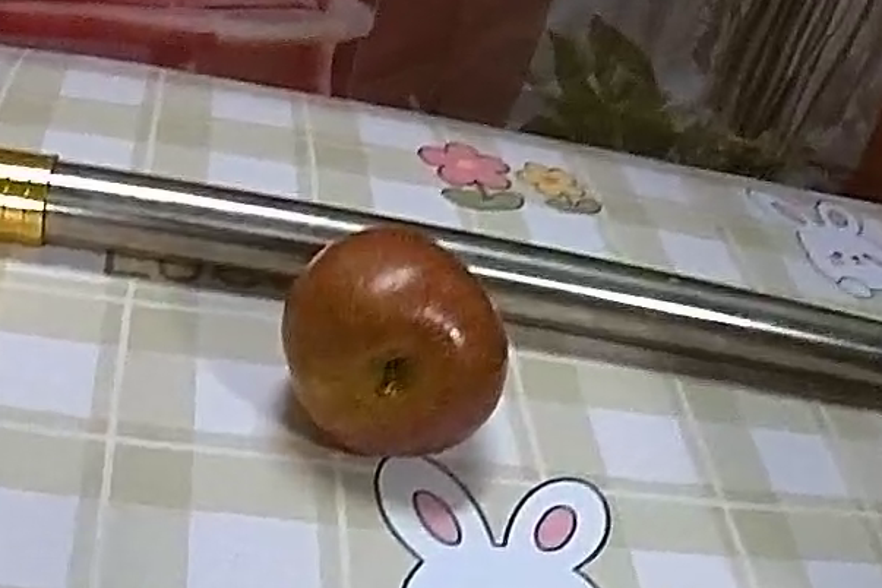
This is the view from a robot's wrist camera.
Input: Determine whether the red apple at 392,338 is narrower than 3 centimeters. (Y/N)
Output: N
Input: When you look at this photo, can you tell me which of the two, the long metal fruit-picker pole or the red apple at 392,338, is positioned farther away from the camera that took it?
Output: the long metal fruit-picker pole
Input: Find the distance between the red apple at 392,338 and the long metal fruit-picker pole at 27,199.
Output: 14.8 centimeters
